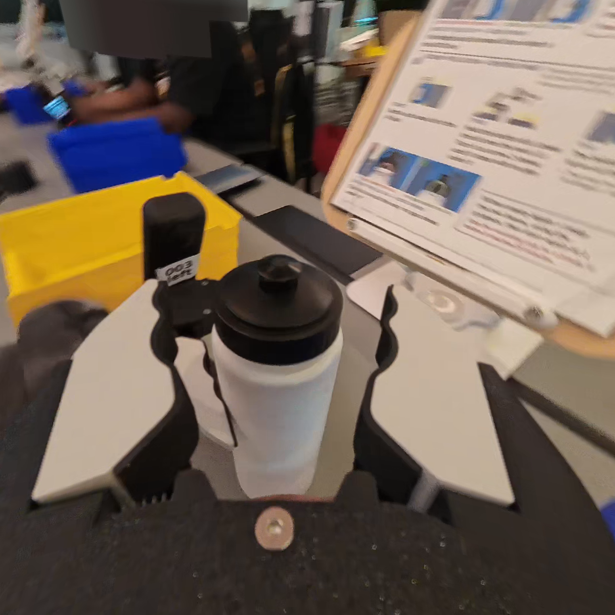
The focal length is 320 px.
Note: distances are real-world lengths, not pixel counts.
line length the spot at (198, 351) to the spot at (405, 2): 285 cm
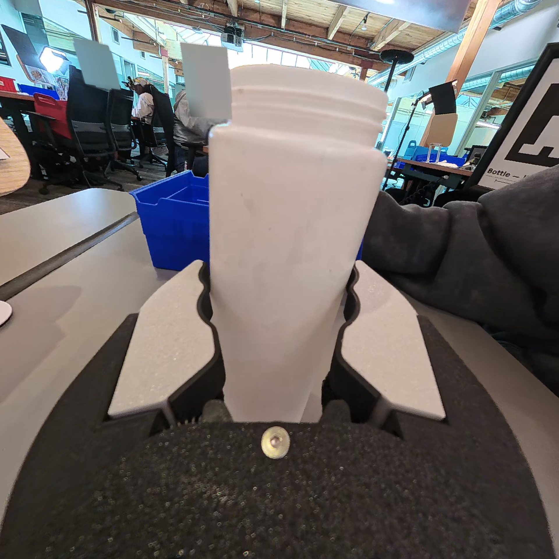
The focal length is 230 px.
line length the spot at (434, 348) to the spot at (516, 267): 33 cm
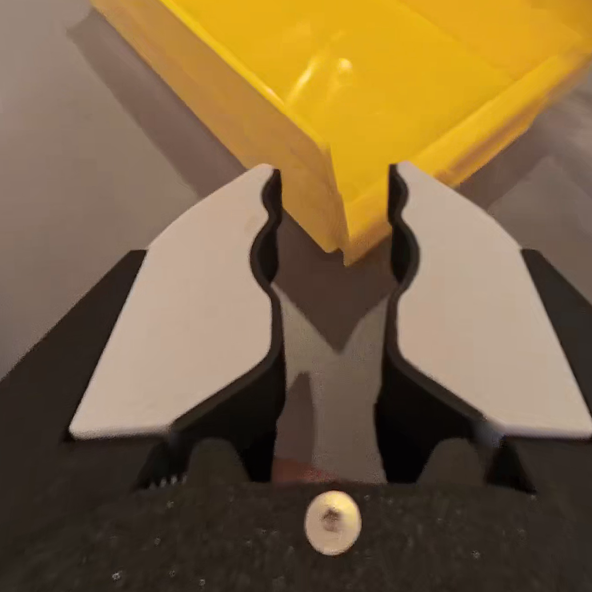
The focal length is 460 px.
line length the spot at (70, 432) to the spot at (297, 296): 17 cm
